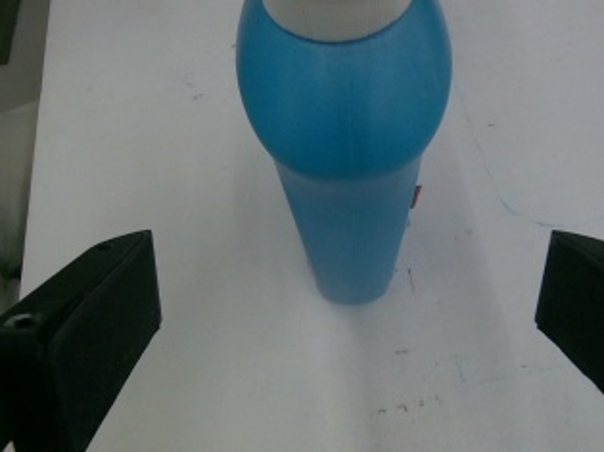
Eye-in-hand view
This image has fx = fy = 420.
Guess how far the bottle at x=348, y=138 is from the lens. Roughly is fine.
90 mm
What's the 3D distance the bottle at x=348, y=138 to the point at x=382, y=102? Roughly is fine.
10 mm
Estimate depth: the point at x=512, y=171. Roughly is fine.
252 mm
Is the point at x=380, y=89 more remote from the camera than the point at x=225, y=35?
no
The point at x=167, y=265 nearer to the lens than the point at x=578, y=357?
no
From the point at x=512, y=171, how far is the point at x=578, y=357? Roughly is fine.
194 mm
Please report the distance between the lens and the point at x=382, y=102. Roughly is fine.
88 mm
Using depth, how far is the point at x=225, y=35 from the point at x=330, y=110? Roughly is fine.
269 mm
